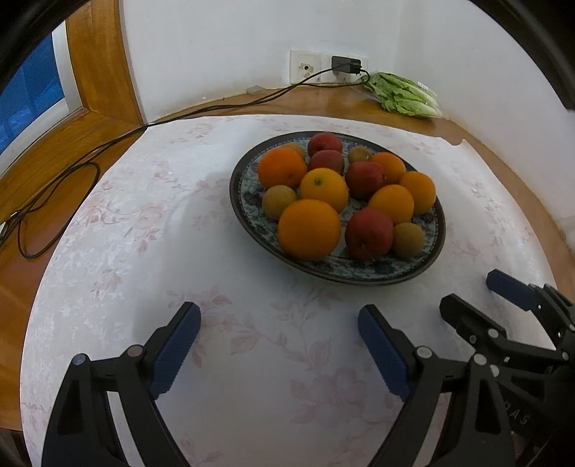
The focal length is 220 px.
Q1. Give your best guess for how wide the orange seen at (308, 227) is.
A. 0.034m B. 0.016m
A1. A.

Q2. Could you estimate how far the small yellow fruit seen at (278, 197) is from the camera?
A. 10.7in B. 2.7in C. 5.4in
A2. C.

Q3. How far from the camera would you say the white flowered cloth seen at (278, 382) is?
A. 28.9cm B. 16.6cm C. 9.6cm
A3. C.

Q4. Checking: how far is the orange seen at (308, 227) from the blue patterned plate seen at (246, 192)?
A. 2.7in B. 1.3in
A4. A.

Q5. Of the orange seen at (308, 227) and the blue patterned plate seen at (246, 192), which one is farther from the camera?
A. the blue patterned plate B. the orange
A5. A.

